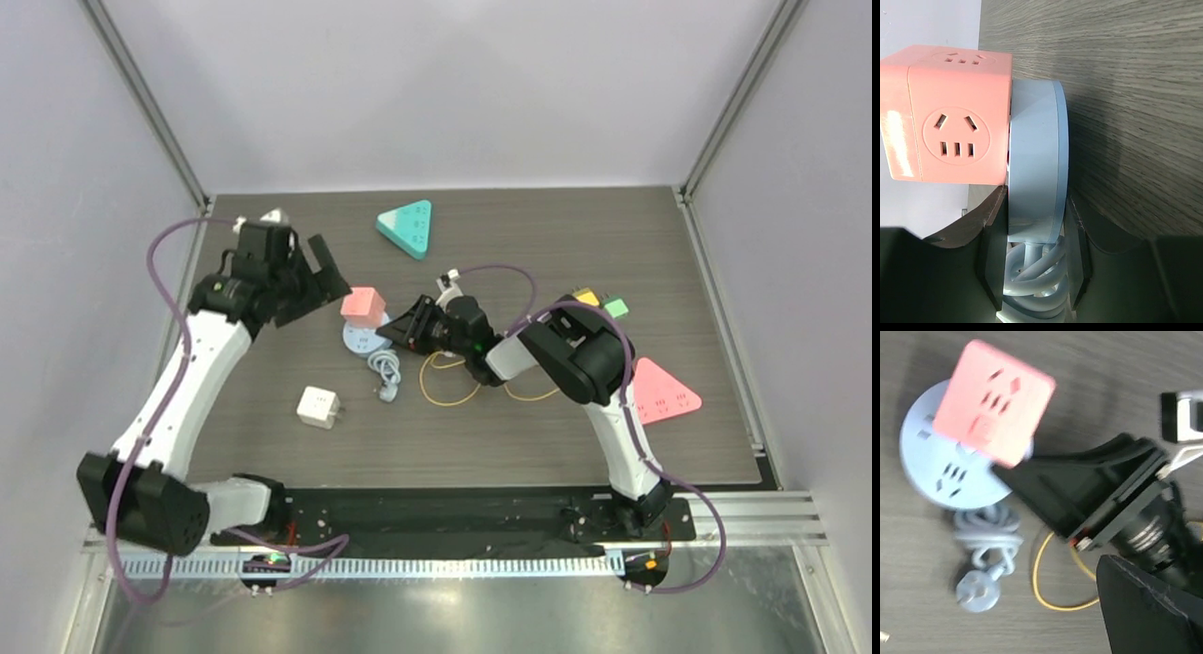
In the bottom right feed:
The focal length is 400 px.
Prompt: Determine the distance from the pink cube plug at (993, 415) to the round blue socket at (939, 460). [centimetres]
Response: 7.4 cm

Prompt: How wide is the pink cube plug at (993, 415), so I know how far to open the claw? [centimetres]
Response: 5.9 cm

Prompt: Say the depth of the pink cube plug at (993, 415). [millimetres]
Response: 241 mm

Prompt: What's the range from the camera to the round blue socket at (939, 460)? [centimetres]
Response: 30.0 cm

